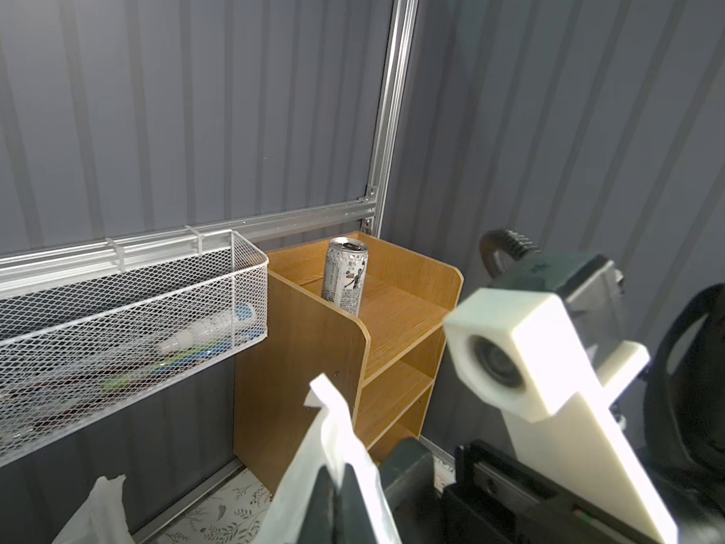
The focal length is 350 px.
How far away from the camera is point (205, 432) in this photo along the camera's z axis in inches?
24.37

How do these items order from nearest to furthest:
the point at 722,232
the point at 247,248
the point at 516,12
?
1. the point at 247,248
2. the point at 722,232
3. the point at 516,12

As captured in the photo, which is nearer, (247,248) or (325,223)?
(247,248)

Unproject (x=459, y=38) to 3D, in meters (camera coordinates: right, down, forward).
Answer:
(0.167, -0.381, 0.649)

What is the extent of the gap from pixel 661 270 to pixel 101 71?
749 millimetres

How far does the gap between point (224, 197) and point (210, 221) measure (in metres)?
0.04

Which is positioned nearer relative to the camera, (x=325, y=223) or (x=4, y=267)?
(x=4, y=267)

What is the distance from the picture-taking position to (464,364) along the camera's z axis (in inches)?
4.97

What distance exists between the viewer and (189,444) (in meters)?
0.60

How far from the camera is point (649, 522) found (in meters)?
0.12

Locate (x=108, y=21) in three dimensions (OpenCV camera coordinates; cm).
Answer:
(-25.0, -22.8, 33.3)

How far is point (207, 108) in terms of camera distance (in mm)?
439

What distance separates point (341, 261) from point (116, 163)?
277 mm

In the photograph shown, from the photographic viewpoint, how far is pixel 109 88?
34.8 cm

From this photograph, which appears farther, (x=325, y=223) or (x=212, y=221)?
(x=325, y=223)

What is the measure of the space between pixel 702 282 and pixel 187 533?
85.3 cm

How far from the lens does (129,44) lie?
1.152ft

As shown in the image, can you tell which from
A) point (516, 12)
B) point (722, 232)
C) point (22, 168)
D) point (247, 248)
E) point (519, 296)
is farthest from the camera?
point (516, 12)

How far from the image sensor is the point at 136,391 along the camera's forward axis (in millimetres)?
343

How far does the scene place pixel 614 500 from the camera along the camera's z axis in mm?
121

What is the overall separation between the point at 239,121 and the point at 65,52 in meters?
0.20

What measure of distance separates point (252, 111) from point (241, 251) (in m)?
0.18

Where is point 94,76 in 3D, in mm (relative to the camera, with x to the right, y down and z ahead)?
(-268, -181, 335)
